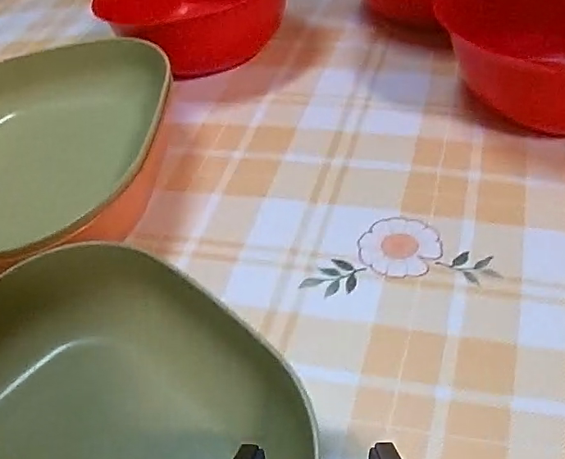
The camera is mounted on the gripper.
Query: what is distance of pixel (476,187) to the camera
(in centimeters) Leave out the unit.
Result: 24.4
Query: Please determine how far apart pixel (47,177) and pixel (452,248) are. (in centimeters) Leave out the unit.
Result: 18.9
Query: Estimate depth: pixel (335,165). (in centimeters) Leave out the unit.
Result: 26.7
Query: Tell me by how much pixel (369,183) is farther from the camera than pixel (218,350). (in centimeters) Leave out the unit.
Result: 8.1
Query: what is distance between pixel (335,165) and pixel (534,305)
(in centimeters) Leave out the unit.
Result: 10.6
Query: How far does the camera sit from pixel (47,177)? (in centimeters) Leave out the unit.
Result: 28.3
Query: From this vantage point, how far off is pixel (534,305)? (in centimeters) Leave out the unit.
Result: 20.0
